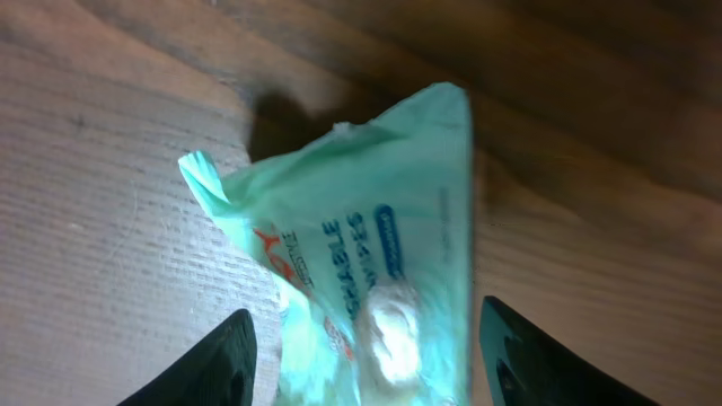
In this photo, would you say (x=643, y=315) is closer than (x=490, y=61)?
No

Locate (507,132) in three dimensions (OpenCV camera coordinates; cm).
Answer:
(4.7, -2.2, 11.5)

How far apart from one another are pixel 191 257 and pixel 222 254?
1.1 cm

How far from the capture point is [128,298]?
0.134m

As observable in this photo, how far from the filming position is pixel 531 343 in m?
0.069

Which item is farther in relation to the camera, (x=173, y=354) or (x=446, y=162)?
(x=173, y=354)

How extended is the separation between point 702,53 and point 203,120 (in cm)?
15.1

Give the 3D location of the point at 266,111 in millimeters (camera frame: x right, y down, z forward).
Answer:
(-28, -28, 112)

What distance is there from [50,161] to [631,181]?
7.48 inches

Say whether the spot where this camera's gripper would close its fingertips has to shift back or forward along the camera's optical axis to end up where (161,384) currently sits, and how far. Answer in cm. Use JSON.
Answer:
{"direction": "back", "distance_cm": 3.4}

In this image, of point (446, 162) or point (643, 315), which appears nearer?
point (446, 162)

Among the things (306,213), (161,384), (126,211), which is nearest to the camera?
(161,384)

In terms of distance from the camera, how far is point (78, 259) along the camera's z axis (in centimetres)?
12.9

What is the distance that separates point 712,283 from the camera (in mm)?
132

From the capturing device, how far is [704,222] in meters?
0.125

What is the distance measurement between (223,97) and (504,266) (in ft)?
0.360

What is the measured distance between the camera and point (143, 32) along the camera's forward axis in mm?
105

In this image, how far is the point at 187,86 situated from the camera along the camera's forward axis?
11.0 centimetres

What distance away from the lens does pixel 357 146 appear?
0.348 ft

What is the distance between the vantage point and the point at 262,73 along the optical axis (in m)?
0.109

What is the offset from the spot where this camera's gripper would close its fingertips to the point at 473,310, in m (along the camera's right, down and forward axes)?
(0.042, 0.005, 0.039)

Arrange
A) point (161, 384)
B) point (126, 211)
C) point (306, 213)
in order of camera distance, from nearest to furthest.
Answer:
point (161, 384) < point (306, 213) < point (126, 211)

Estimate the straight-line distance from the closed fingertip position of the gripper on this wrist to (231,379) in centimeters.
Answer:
3.1

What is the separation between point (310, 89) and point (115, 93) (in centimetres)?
6.0

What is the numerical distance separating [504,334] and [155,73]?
0.118 m

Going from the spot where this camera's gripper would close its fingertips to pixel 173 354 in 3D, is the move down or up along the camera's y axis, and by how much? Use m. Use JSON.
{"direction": "down", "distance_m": 0.025}

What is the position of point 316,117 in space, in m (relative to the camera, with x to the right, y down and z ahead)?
(-0.013, -0.026, 0.113)
